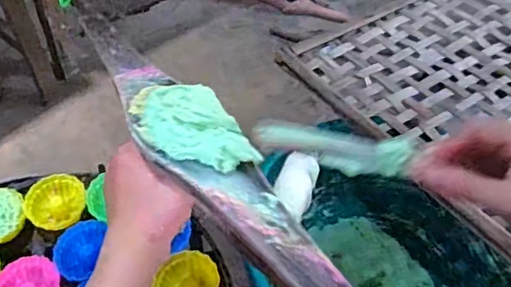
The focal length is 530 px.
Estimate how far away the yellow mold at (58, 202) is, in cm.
57.1
